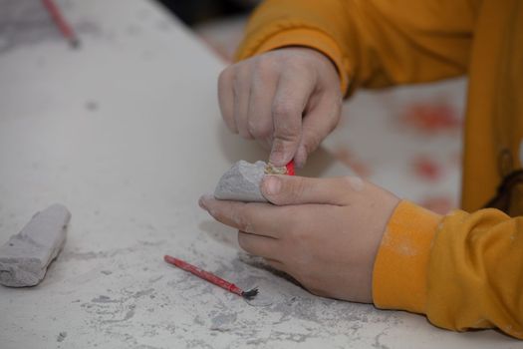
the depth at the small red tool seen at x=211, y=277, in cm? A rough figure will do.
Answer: about 68 cm
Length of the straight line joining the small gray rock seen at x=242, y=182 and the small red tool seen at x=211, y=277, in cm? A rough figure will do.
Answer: about 7 cm
